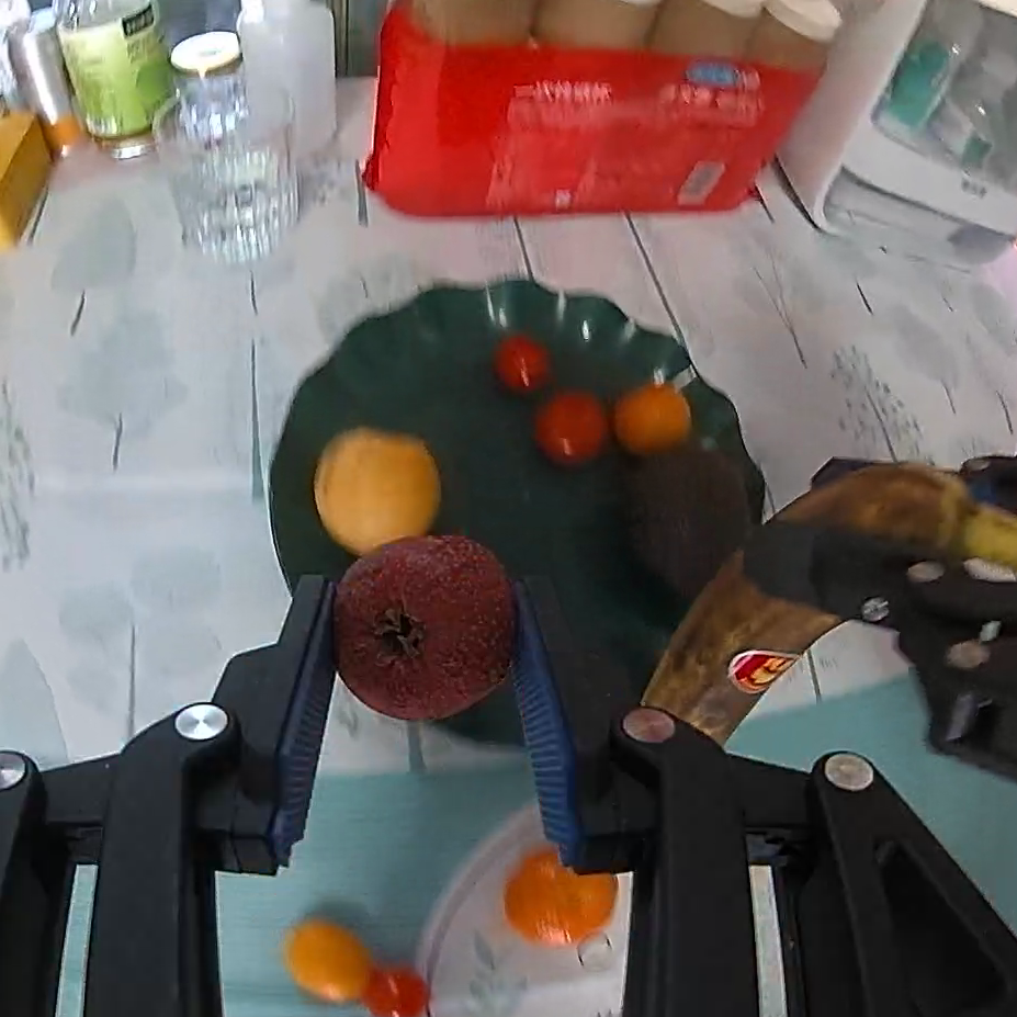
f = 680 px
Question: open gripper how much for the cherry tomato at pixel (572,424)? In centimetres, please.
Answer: 3.6 centimetres

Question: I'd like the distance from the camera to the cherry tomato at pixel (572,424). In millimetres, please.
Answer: 320 millimetres

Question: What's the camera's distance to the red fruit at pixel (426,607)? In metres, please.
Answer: 0.110 metres

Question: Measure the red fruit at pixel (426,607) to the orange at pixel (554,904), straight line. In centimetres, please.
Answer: 19.6 centimetres

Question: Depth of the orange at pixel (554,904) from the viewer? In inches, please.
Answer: 8.4 inches

